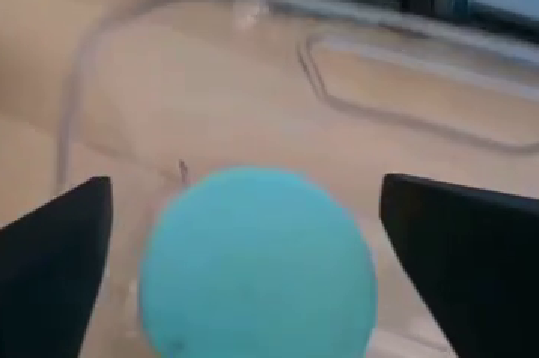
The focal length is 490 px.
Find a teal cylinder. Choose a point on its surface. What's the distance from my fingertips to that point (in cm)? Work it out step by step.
Where the fingertips would meet: at (255, 198), depth ≈ 10.9 cm
Teal cylinder: at (258, 277), depth ≈ 9.0 cm
Forward = object depth − fingertip depth = 9.0 − 10.9 = -1.9 cm
Right of the fingertips ≈ -0.1 cm
Down from the fingertips ≈ 1.1 cm
Distance = √(forward² + right² + down²) = √((-1.9)² + (-0.1)² + 1.1²) = 2.2 cm
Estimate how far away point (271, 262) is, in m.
0.090
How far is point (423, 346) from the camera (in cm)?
17.4
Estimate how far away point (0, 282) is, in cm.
6.2
